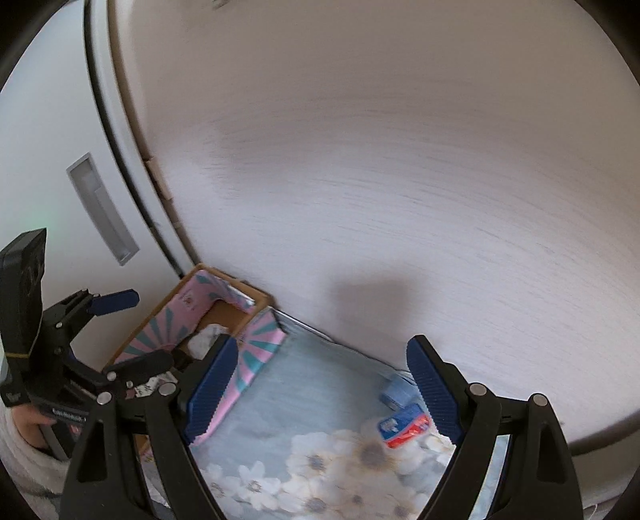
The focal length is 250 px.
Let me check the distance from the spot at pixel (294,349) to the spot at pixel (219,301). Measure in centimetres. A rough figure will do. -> 19 centimetres
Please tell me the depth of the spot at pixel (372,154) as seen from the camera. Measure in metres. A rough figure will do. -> 0.13 metres
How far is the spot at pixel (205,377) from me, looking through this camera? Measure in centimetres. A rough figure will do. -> 7 centimetres
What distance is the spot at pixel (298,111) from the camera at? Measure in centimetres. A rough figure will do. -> 14 centimetres
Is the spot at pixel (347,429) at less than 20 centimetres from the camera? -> No
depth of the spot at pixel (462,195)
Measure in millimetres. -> 115 millimetres
